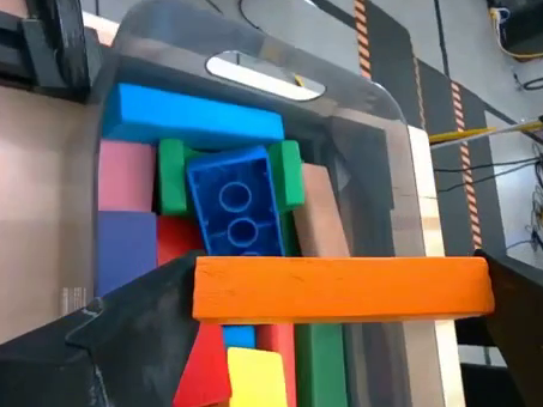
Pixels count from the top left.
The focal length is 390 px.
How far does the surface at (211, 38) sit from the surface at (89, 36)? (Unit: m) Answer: 0.052 m
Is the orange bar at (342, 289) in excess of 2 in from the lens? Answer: Yep
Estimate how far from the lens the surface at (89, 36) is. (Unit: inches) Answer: It's 6.1 in away.
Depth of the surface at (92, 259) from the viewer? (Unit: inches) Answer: That's 4.6 in.
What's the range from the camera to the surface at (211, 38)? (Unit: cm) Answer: Estimated at 13.6 cm.
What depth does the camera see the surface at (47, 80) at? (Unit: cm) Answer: Roughly 14.7 cm.
